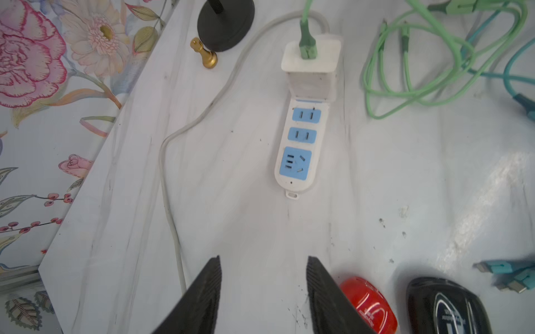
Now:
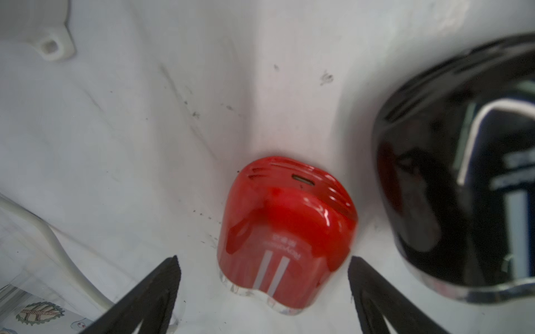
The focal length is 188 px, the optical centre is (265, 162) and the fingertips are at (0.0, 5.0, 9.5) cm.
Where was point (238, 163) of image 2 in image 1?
[346, 272]
